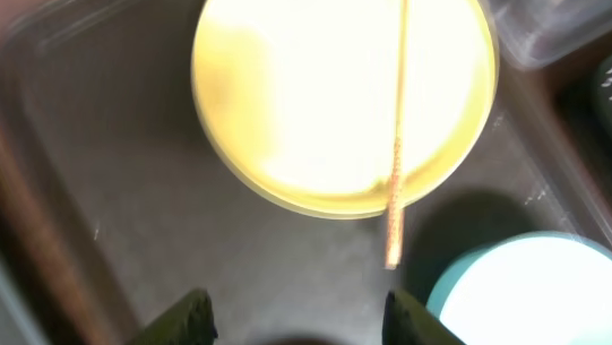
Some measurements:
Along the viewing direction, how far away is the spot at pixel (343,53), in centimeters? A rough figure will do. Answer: about 24 centimeters
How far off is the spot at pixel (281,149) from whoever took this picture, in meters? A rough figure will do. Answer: about 0.23 meters
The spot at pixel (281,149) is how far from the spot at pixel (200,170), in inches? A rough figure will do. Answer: about 2 inches
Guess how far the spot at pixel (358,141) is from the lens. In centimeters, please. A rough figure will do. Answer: about 24 centimeters
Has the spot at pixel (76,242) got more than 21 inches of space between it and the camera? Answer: no
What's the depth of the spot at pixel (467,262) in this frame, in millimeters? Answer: about 216 millimeters
